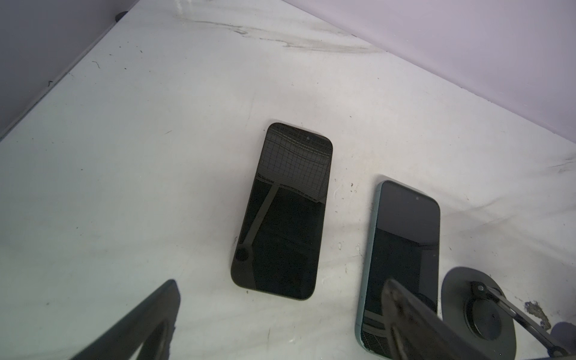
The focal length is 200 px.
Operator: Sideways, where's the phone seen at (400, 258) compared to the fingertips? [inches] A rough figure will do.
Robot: Close to 5 in right.
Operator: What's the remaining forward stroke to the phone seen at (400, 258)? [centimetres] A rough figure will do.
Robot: It's 8 cm.
